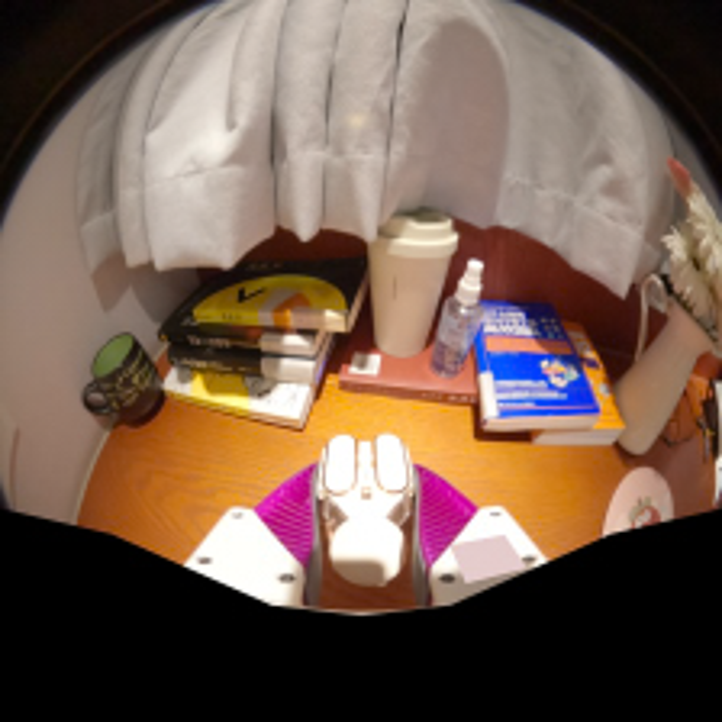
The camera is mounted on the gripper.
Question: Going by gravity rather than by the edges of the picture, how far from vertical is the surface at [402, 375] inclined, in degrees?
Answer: 85

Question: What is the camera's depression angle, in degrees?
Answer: 44

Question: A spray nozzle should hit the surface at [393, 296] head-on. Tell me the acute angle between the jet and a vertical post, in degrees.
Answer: 85

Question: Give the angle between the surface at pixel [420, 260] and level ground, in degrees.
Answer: 81

